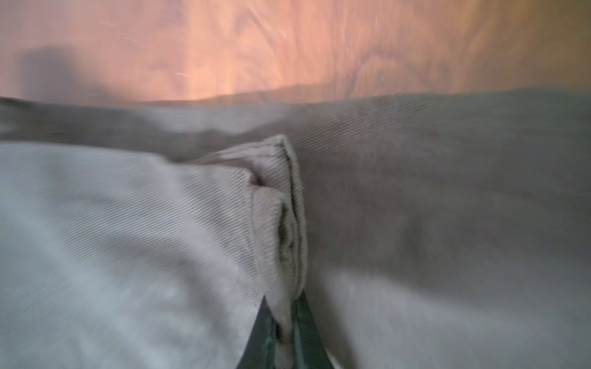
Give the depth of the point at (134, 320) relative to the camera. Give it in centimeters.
It's 11.5 centimeters away.

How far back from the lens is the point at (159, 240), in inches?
Looks like 4.4 inches.

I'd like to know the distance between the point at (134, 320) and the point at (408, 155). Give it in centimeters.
Looks like 16.9 centimeters.

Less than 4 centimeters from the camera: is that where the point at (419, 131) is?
no

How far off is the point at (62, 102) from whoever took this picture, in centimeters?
That's 16.4 centimeters.

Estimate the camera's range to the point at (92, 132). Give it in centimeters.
Around 14.6 centimeters.

